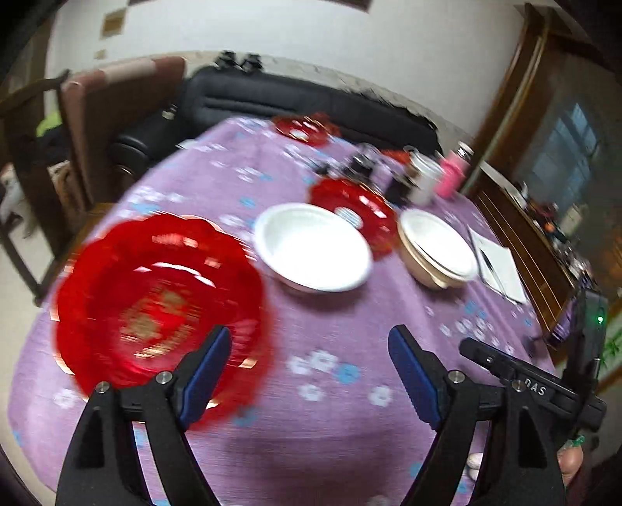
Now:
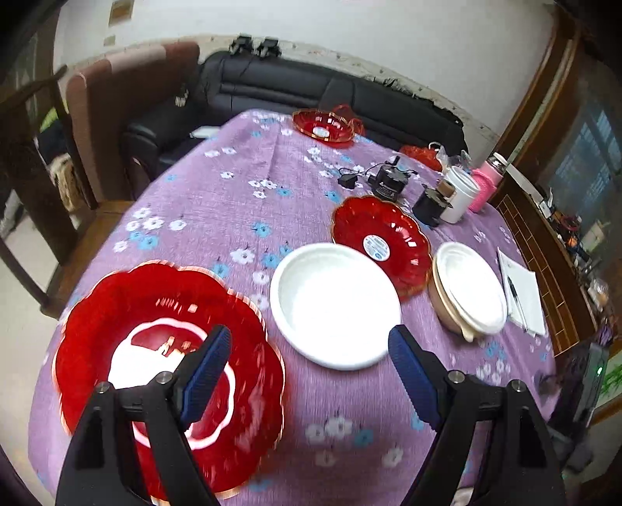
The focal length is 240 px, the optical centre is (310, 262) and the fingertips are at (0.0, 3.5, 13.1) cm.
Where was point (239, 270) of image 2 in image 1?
[228, 230]
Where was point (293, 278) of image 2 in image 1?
[275, 230]
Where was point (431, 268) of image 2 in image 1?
[398, 229]
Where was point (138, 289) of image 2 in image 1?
[144, 236]
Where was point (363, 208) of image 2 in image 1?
[335, 186]
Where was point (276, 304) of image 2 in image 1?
[260, 244]
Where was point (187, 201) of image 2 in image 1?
[182, 182]
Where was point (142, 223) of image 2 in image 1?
[143, 196]
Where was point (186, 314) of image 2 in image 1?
[184, 259]
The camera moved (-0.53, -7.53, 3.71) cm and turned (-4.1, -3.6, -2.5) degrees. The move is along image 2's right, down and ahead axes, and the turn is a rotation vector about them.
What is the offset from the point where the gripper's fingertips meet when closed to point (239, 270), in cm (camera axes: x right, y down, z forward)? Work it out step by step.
Same point in image 1: (228, 230)
Lens distortion: small
With the camera's turn undone = (228, 230) rotated by (4.1, 3.6, 2.5) degrees = (245, 210)
Disparity in y = 210 - 270 = -60 px
Pixels from centre = 210 - 262 = -52 px
Depth = (focal length * move down - pixels from centre * move ahead) / disparity = (240 * (-7.53) - (-52) * 3.71) / (-60) = (-1807.2 - (-192.92)) / (-60) = -1614.28 / (-60) = 26.9 cm
Right of the camera: about -8.3 cm
Down from the camera: about 0.9 cm
Offset = (right, down, depth) - fingertips = (-8.3, 0.9, 26.9) - (0.0, 3.5, 13.1) = (-8.3, -2.6, 13.8) cm
Is that point where the fingertips would close? no
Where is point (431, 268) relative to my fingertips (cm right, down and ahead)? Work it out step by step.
Same point in image 1: (398, 229)
Lens distortion: small
With the camera's turn undone = (398, 229) rotated by (4.1, 3.6, 2.5) degrees = (419, 215)
Disparity in y = 215 - 268 = -53 px
Pixels from centre = 215 - 262 = -47 px
Depth = (focal length * move down - pixels from centre * move ahead) / disparity = (240 * (-7.53) - (-47) * 3.71) / (-53) = (-1807.2 - (-174.37)) / (-53) = -1632.83 / (-53) = 30.8 cm
Right of the camera: about 17.0 cm
Down from the camera: about 0.8 cm
Offset = (right, down, depth) - fingertips = (17.0, 0.8, 30.8) - (0.0, 3.5, 13.1) = (17.0, -2.7, 17.7) cm
Is that point where the fingertips would close? no
